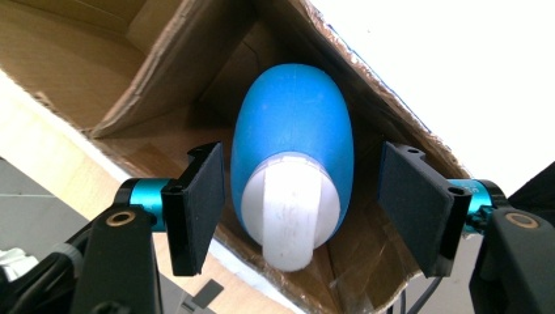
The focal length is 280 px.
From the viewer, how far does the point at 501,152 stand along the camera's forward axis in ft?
0.926

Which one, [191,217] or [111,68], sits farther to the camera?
[111,68]

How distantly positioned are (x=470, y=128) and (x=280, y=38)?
207mm

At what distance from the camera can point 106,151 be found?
123mm

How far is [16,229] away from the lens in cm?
123.6

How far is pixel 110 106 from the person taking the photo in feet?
0.507

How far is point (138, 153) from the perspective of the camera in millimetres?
139

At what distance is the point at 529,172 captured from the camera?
0.937 ft

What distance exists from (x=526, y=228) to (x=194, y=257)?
8.2 cm

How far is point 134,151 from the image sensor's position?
13.8cm

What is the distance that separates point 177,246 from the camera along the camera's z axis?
78 mm

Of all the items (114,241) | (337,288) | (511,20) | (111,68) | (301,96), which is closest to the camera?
(114,241)

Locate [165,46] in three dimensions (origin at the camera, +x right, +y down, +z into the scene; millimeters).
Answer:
(-44, -44, 112)

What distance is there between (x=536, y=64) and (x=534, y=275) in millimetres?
302

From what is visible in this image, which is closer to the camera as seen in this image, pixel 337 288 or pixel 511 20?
pixel 337 288

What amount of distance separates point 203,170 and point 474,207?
0.258ft

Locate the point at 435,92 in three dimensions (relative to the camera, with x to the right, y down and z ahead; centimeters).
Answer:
(15.3, -6.2, 27.1)

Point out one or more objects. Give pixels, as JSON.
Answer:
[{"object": "white cap", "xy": [291, 211]}, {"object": "blue bottle", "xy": [292, 124]}]
